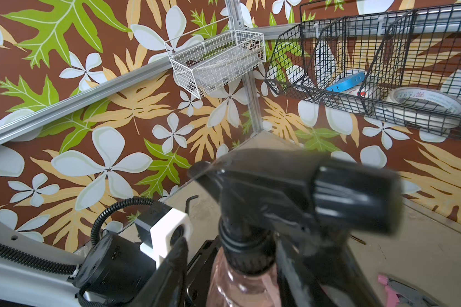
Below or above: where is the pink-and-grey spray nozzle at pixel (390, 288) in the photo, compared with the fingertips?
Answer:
below
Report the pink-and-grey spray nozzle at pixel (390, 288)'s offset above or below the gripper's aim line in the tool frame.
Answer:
down 0.296m
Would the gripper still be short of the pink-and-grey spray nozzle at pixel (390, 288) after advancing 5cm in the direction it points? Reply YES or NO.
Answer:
YES
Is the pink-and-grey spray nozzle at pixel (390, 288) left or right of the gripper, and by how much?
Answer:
right 0.298m
